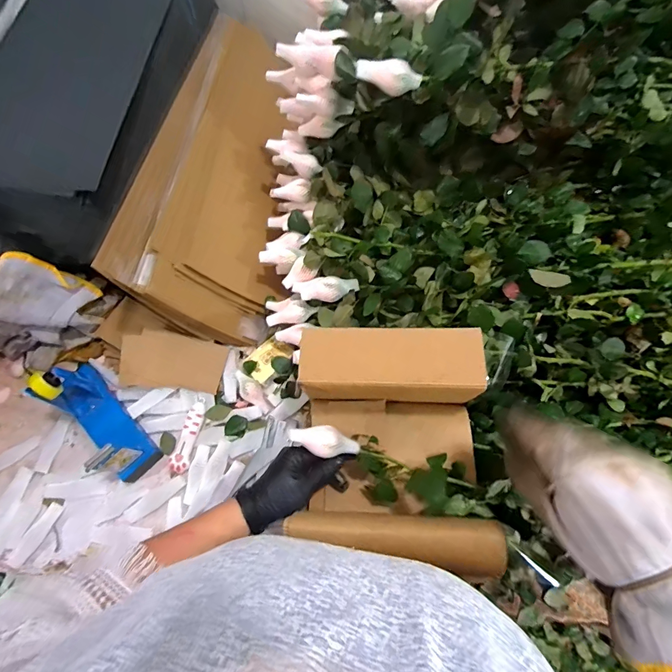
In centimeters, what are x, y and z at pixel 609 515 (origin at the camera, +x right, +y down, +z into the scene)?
(19.1, 12.6, 26.5)

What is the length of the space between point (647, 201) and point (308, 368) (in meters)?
0.55

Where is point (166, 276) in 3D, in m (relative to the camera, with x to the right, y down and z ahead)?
(-0.233, -0.081, 0.521)

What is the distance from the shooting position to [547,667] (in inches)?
9.84

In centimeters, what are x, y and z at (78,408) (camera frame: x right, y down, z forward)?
(-40.9, 11.5, 60.1)

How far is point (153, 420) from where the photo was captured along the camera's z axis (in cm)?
61.4

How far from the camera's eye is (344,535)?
0.39 m

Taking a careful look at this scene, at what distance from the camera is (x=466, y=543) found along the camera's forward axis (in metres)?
0.37

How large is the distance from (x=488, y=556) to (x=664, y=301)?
1.445 feet

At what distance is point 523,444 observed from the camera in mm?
316

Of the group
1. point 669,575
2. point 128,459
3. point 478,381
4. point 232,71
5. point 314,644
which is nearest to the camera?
point 314,644

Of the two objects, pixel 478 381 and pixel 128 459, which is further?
pixel 128 459

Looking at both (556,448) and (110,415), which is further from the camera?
(110,415)

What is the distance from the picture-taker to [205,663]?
0.21m

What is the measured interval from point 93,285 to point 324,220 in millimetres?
408

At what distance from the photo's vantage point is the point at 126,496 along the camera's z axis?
0.58 meters

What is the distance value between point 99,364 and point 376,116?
61.1 cm

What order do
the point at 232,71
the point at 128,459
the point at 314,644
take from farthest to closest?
the point at 232,71 > the point at 128,459 > the point at 314,644

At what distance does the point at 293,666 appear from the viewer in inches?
8.25

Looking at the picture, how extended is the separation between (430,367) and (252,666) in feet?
1.00

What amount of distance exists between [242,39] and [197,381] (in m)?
0.65

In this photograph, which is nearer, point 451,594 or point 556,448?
point 451,594

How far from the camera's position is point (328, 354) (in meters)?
0.44
